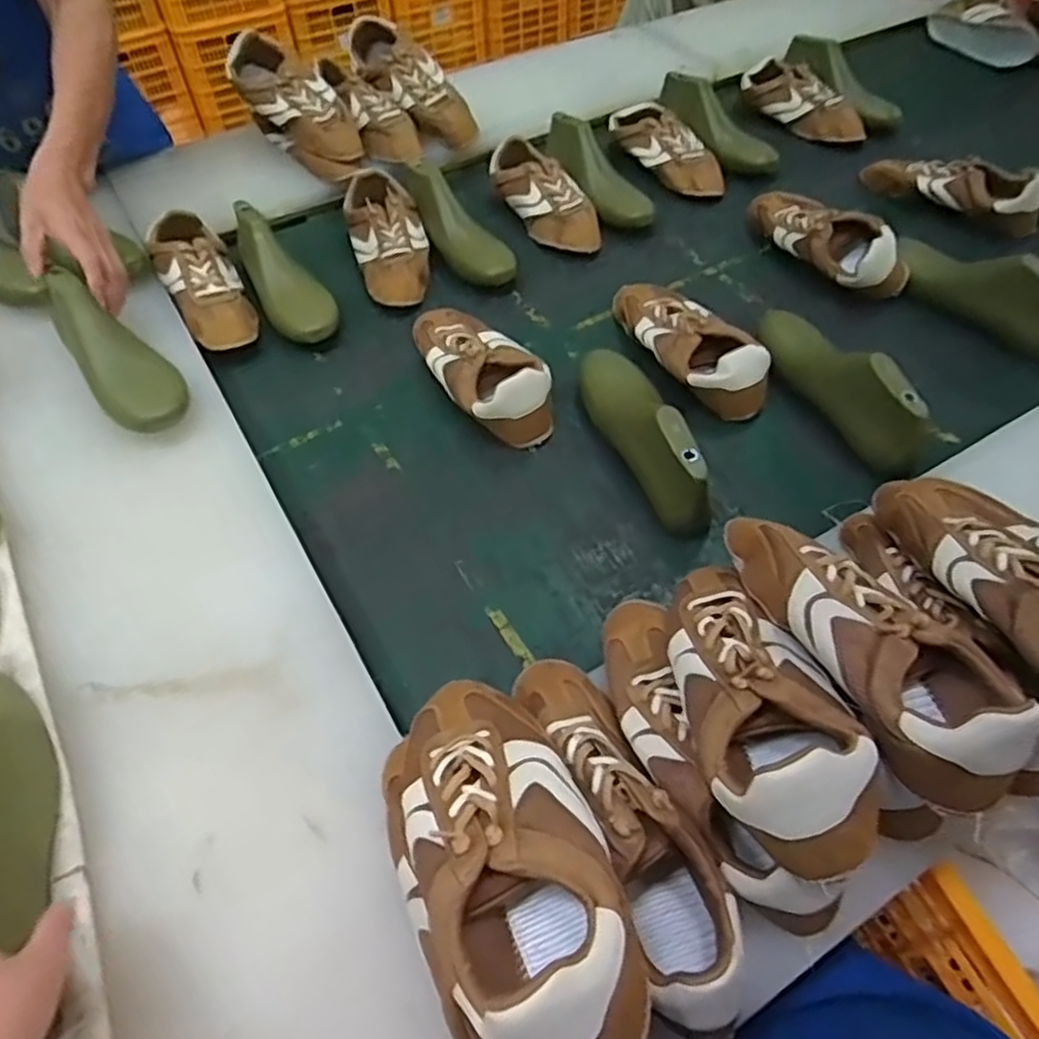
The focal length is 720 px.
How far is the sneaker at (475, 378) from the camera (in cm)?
82.6
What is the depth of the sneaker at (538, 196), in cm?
104.4
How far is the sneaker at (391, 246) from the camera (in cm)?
97.7
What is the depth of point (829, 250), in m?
0.94
